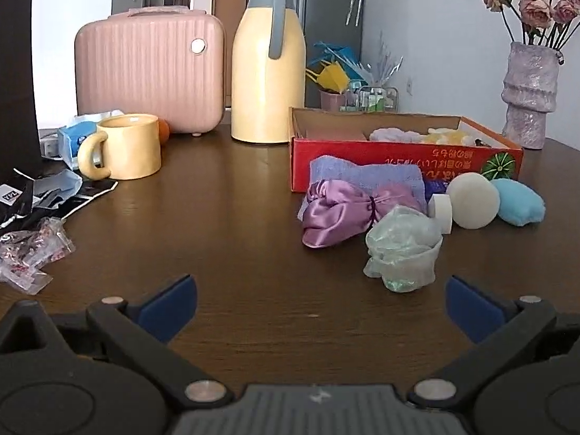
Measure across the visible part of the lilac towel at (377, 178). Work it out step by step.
Physical size ≈ 13.3 cm
Edge pixels: (311, 162), (424, 190)
Apparent size = √((424 - 311)² + (190 - 162)²) = 116 px
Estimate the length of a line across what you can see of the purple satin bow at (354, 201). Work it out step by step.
Physical size ≈ 10.7 cm
Edge pixels: (302, 222), (400, 183)
Apparent size = √((400 - 302)² + (222 - 183)²) = 105 px
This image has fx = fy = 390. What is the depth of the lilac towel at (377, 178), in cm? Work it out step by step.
Depth = focal length · physical size / apparent size = 390 · 13.3 / 116 = 44.7 cm
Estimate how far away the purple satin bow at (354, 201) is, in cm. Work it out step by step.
Depth = focal length · physical size / apparent size = 390 · 10.7 / 105 = 39.7 cm
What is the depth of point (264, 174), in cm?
55.4
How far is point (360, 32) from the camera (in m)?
3.15
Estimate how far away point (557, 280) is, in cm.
32.5
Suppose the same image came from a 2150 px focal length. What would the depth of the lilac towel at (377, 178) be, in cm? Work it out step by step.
Depth = focal length · physical size / apparent size = 2150 · 13.3 / 116 = 246.5 cm
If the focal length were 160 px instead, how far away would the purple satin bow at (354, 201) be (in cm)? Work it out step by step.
Depth = focal length · physical size / apparent size = 160 · 10.7 / 105 = 16.3 cm
